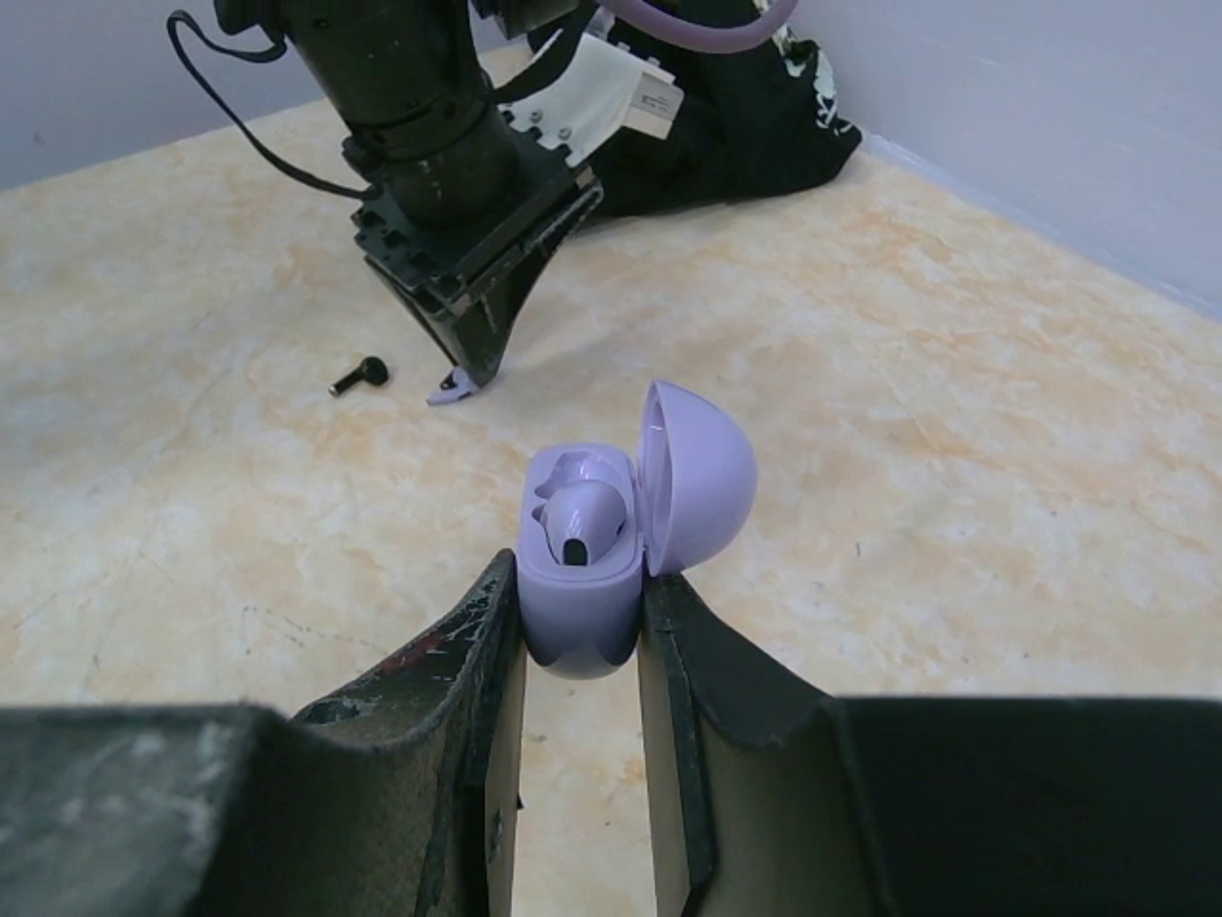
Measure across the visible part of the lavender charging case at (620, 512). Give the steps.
Physical span ≈ 4.8 cm
Endpoints: (524, 622), (714, 405)
Span in the image = √((714 − 524)² + (622 − 405)²) = 288 px
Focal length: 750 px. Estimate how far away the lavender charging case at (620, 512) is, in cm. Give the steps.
Depth = focal length × physical span ÷ span in the image = 750 × 4.8 ÷ 288 = 12.5 cm
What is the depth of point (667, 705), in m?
0.085
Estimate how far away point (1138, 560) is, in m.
0.364
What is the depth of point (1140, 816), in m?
0.031
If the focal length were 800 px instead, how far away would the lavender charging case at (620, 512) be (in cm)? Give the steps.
Depth = focal length × physical span ÷ span in the image = 800 × 4.8 ÷ 288 = 13.3 cm
